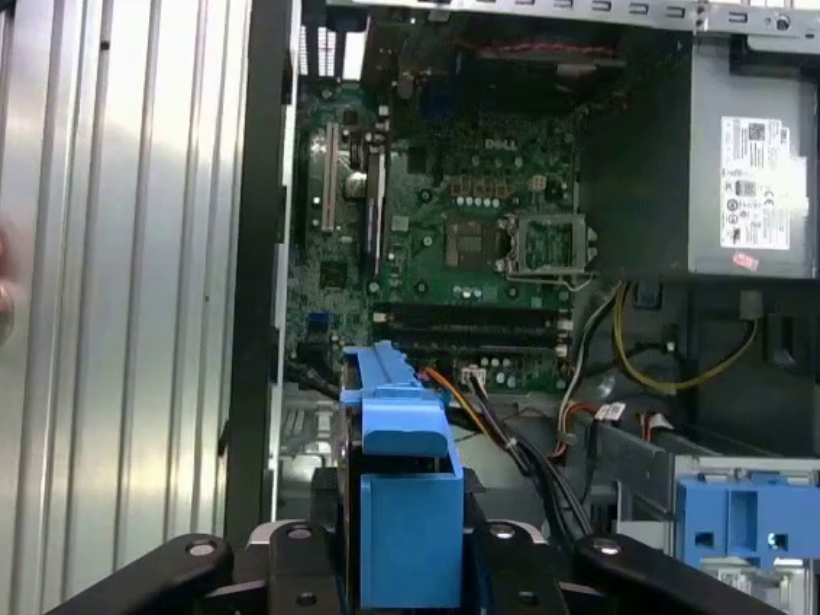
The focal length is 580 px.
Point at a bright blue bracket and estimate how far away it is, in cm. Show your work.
Position in the image: (409, 509)
Opposite edges: (362, 480), (461, 470)
Apparent size = √((461 − 362)² + (480 − 470)²) = 100 px
Physical size ≈ 2.1 cm
Distance from the camera = focal length × physical size / apparent size = 580 × 2.1 / 100 = 12.2 cm
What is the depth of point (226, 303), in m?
0.480
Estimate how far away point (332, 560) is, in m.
0.102
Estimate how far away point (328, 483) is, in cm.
14.8
